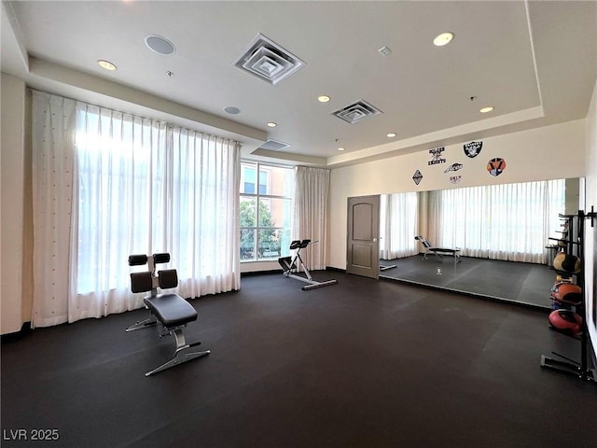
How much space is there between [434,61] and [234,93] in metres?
2.56

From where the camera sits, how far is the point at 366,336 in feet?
10.3

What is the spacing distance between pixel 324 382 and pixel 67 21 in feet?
13.5

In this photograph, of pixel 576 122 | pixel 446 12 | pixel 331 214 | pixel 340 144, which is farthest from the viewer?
pixel 331 214

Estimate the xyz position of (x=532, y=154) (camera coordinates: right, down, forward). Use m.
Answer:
(3.95, -1.18, 4.05)

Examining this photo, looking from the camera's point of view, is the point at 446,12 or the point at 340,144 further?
the point at 340,144

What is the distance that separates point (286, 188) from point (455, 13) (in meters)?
5.54

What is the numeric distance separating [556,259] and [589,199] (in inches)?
41.6

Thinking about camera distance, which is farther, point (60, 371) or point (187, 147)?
point (187, 147)

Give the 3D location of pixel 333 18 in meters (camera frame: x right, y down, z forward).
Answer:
(0.31, -1.82, 2.12)

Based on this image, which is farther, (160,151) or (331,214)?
(331,214)

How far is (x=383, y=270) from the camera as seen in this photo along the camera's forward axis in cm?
709

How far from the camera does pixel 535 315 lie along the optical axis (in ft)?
12.7

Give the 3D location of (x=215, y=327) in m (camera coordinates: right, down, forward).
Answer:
(-1.16, 1.45, 3.37)

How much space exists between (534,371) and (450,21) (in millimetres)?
3434

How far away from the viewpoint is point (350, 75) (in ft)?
9.66

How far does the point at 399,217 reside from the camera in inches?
329

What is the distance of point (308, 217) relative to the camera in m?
7.18

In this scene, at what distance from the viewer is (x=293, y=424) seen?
174 centimetres

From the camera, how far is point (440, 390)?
6.92 feet

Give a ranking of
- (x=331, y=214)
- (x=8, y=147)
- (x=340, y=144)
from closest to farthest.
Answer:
(x=8, y=147) → (x=340, y=144) → (x=331, y=214)

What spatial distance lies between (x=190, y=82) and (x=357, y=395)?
405cm

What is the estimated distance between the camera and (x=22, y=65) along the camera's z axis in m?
2.64
